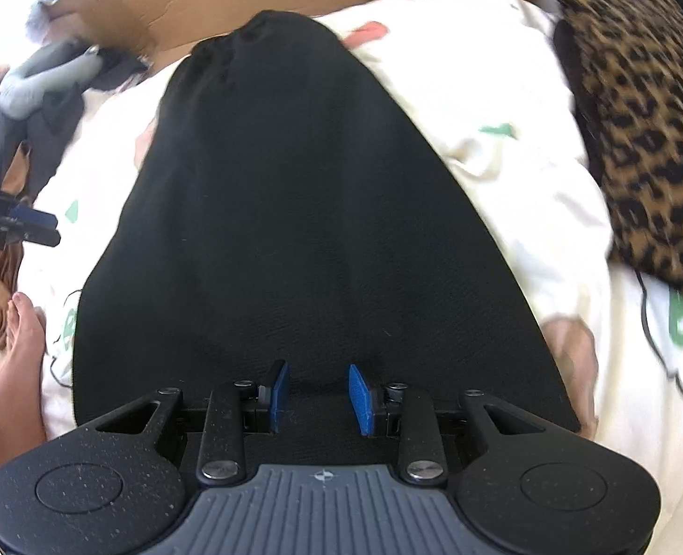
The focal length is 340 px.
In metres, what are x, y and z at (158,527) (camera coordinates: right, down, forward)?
(-0.027, 0.037, 0.036)

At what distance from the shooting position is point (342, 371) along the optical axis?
194 millimetres

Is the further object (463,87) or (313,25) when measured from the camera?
(313,25)

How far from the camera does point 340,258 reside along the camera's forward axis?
22.6 centimetres

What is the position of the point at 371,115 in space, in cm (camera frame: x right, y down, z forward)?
(2.5, -13.0, 25.6)

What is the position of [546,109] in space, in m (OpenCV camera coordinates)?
(0.169, -0.138, 0.222)

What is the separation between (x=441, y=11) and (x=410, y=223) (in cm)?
30.3

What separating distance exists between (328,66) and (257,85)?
3.27 inches

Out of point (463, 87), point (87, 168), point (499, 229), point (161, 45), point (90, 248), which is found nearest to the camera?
point (499, 229)

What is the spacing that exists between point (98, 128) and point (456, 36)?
614mm

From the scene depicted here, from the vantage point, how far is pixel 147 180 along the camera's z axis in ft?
1.090

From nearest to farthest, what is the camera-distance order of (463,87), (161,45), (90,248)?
(463,87) < (90,248) < (161,45)

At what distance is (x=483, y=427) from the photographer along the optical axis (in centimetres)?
6.8

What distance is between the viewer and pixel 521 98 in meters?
0.242

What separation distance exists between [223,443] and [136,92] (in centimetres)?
68.9

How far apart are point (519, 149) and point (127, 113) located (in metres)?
0.604

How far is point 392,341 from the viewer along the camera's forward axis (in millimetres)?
193

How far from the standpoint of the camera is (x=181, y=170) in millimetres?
318

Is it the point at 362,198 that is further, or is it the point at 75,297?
the point at 75,297

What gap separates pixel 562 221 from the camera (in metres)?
0.176

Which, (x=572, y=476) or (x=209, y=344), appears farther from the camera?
(x=209, y=344)

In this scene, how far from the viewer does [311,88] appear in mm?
292

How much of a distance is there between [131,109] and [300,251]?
49.9 centimetres
